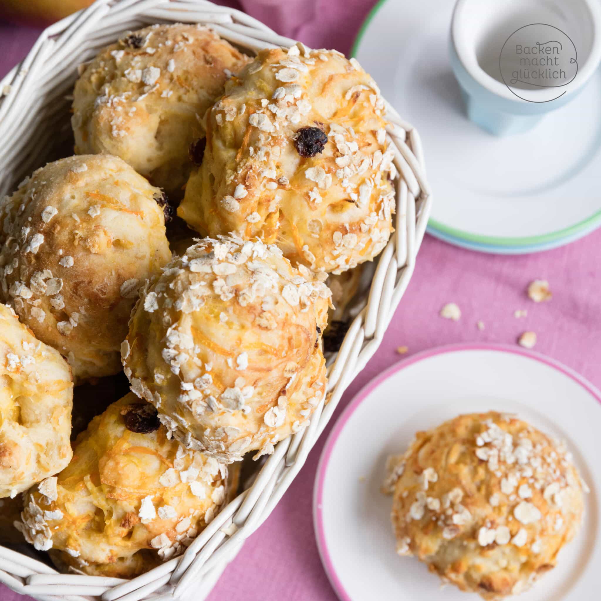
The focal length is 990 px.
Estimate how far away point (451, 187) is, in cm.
47.5
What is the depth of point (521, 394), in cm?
47.5
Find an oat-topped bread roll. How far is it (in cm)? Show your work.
Pixel: (297, 160)
Edge pixels: (279, 50), (317, 268)
Apparent span = sqrt((317 - 279)^2 + (268 - 50)^2) = 221 px
Real span: about 8.0 cm
Distance from the camera = focal length * real span / apparent span = 990 * 8.0 / 221 = 35.8 cm
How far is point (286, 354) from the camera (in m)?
0.33
